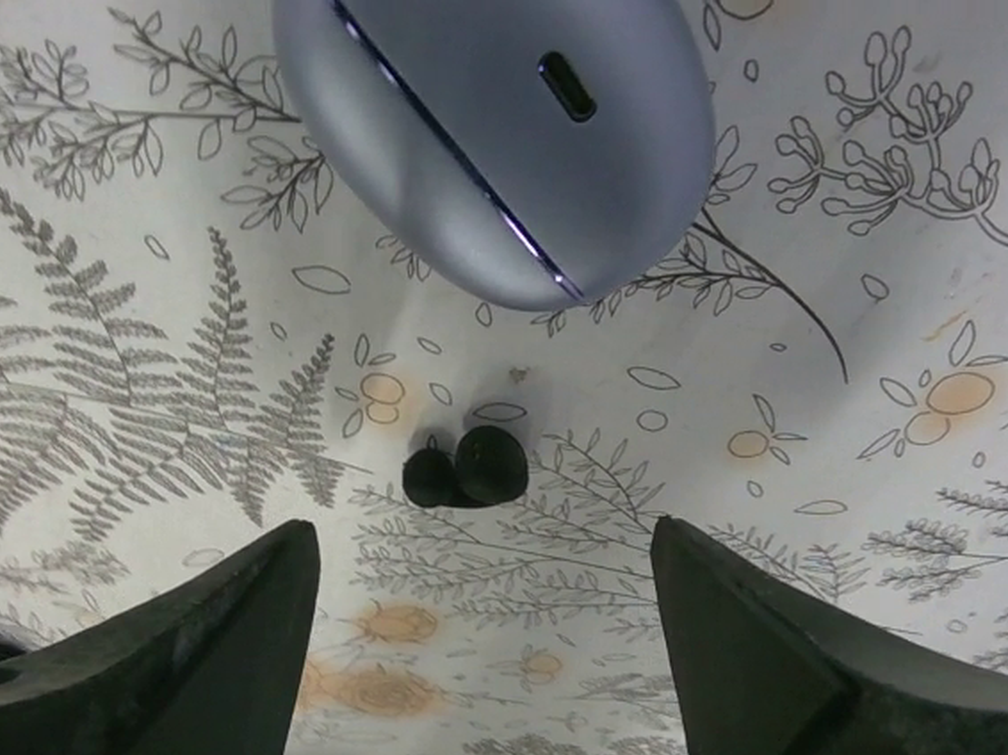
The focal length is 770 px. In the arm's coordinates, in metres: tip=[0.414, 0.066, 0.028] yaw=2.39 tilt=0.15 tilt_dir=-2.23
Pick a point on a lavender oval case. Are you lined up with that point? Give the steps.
Lavender oval case: pixel (510, 114)
Going straight down, the gripper lands at: (485, 489)
Error right in the picture ≈ 0.005 m
Error up in the picture ≈ 0.080 m
Picture right, in the arm's axes = (cos(yaw), sin(yaw)) = (cos(2.39), sin(2.39)) = (-0.731, 0.683)
Picture up, in the arm's axes = (-sin(yaw), cos(yaw)) = (-0.683, -0.731)
Move = error right × picture right + error up × picture up = 0.005 × (-0.731, 0.683) + 0.080 × (-0.683, -0.731) = (-0.058, -0.055) m
Target = tip + move = (0.414, 0.066) + (-0.058, -0.055) = (0.356, 0.011) m
Distance to move = √((-0.058)² + (-0.055)²) = 0.080 m
Lined up (within 0.02 m)? 0.080 ≥ 0.02, so no
